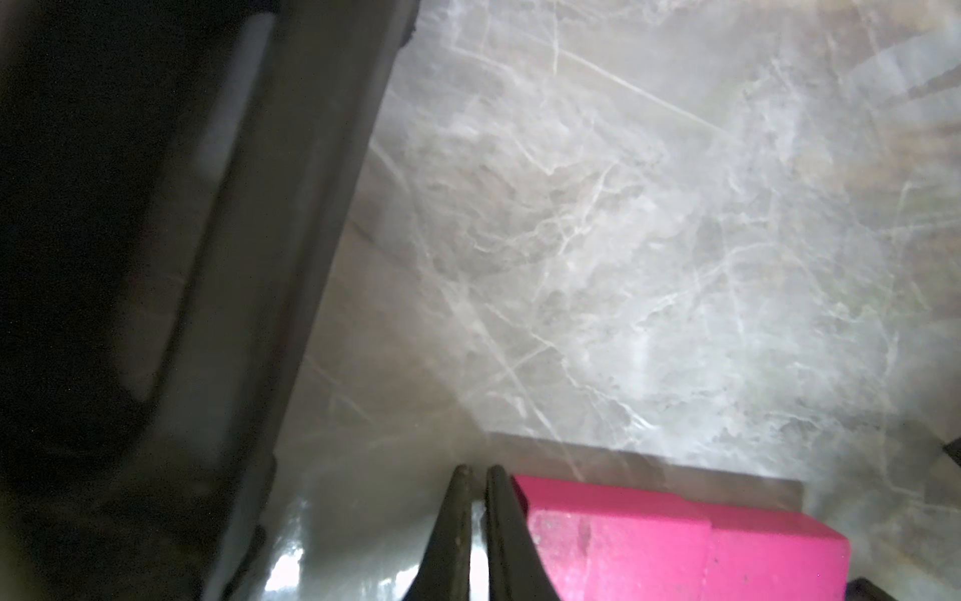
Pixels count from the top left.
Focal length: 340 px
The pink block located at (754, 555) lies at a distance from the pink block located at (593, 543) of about 2.3 inches.
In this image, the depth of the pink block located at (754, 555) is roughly 4.1 inches.
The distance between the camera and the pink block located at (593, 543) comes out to 3.6 inches.
